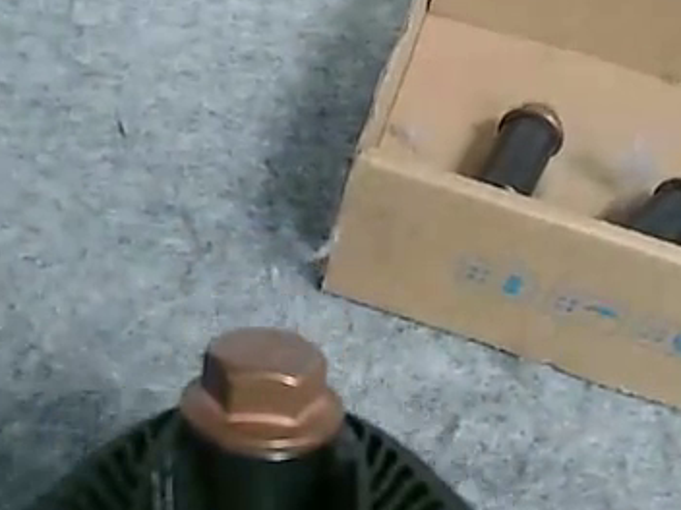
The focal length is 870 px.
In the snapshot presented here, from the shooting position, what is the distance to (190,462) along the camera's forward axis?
0.113 m

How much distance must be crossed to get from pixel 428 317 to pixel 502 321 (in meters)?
0.019

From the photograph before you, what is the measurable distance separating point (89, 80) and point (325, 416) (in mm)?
196

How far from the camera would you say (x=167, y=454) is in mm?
113

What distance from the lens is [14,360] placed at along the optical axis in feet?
0.673

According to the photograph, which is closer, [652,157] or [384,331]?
[384,331]

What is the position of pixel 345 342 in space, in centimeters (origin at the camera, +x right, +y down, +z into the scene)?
(0.1, 2.3, 22.6)

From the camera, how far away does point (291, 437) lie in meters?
0.110

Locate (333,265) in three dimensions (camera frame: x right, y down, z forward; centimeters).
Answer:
(-0.2, 0.3, 22.6)

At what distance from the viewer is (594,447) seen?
0.219m

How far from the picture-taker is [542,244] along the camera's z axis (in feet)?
0.646

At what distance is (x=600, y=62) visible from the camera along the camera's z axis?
0.325m

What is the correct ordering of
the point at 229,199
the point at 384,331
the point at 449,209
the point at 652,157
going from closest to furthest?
the point at 449,209 < the point at 384,331 < the point at 229,199 < the point at 652,157

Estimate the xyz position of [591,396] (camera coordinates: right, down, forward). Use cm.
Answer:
(6.5, 3.7, 22.9)

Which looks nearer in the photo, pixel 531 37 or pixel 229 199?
pixel 229 199

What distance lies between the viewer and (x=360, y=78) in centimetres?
30.2

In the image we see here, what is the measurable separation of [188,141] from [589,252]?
5.04 inches

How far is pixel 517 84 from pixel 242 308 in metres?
0.141

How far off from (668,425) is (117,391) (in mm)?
139

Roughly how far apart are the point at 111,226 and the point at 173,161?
3.2 centimetres

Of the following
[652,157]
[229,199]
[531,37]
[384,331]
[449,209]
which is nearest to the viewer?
[449,209]

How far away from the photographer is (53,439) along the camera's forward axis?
194 mm

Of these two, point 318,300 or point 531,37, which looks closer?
point 318,300
